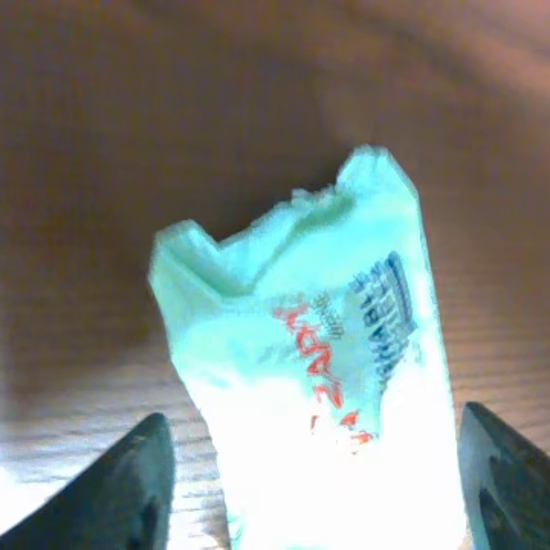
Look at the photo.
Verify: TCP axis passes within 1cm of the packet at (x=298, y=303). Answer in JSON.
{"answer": false}

